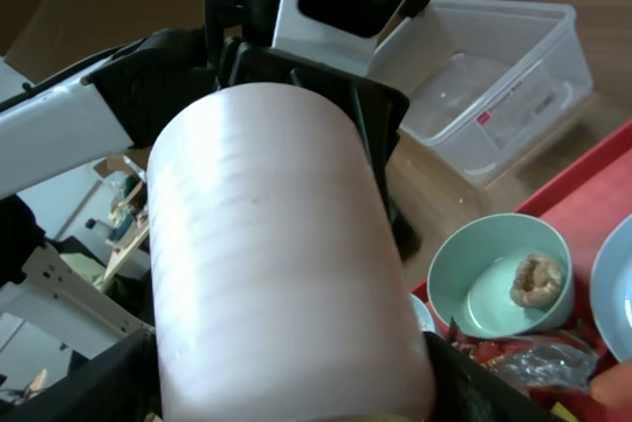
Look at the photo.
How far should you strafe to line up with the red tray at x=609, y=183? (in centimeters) 29.2 cm to the right
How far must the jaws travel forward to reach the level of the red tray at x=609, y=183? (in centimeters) 24.9 cm
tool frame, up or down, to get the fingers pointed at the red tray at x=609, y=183 down
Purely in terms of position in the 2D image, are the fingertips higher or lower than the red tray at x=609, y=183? lower
